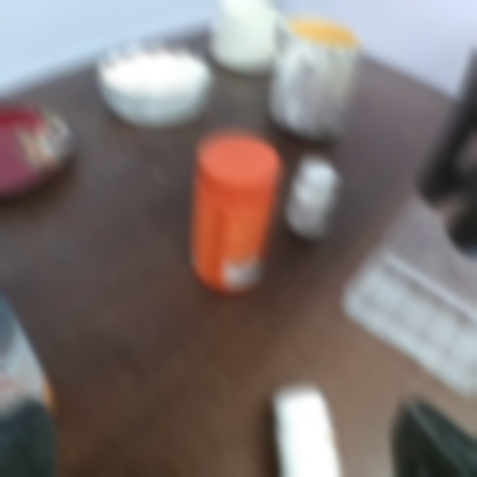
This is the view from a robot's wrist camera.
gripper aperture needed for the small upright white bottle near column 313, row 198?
about 3.3 cm
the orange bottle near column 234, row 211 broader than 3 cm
yes
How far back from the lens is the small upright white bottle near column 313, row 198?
about 34.9 cm
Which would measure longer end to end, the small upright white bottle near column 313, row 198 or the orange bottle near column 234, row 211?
the orange bottle
